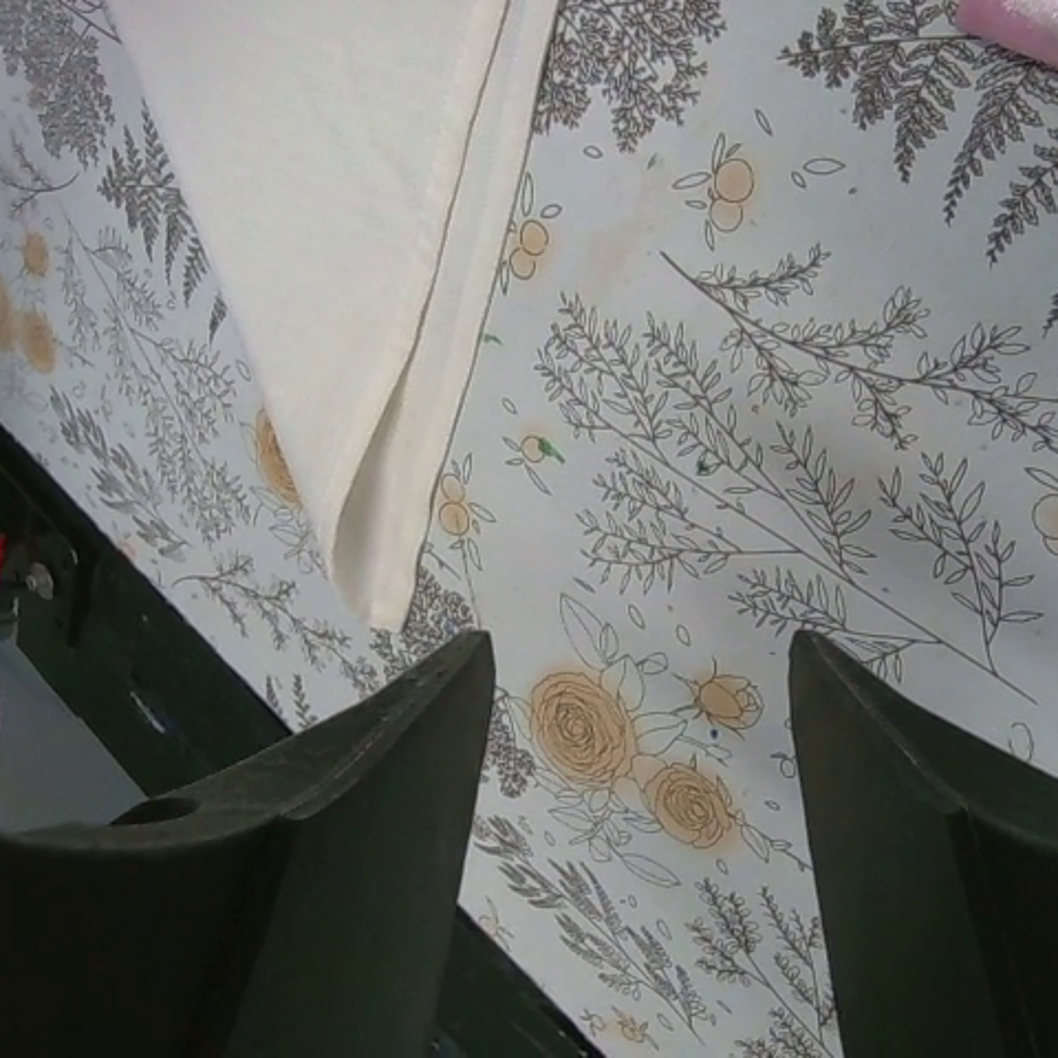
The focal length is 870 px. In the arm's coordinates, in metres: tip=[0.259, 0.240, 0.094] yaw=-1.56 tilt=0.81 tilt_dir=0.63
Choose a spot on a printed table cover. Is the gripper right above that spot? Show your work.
Printed table cover: pixel (902, 347)
Going straight down, the gripper lands at: (811, 549)
Error right in the image ≈ 0.021 m
Error up in the image ≈ 0.050 m
Image right, in the arm's axes = (cos(yaw), sin(yaw)) = (cos(-1.56), sin(-1.56)) = (0.011, -1.000)
Image up, in the arm's axes = (-sin(yaw), cos(yaw)) = (1.000, 0.011)
Move = error right × image right + error up × image up = 0.021 × (0.011, -1.000) + 0.050 × (1.000, 0.011) = (0.050, -0.020) m
Goal = tip + move = (0.259, 0.240) + (0.050, -0.020) = (0.309, 0.220) m
Length of the move = √(0.050² + (-0.020)²) = 0.054 m
Lined up (within 0.02 m)? 0.054 ≥ 0.02, so no
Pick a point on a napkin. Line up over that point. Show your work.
Napkin: pixel (344, 137)
Going straight down, the gripper lands at: (811, 549)
Error right in the image ≈ -0.152 m
Error up in the image ≈ 0.111 m
Image right, in the arm's axes = (cos(yaw), sin(yaw)) = (cos(-1.56), sin(-1.56)) = (0.011, -1.000)
Image up, in the arm's axes = (-sin(yaw), cos(yaw)) = (1.000, 0.011)
Move = error right × image right + error up × image up = -0.152 × (0.011, -1.000) + 0.111 × (1.000, 0.011) = (0.109, 0.153) m
Goal = tip + move = (0.259, 0.240) + (0.109, 0.153) = (0.368, 0.393) m
Length of the move = √(0.109² + 0.153²) = 0.188 m
Already lined up (within 0.02 m)? 0.188 ≥ 0.02, so no
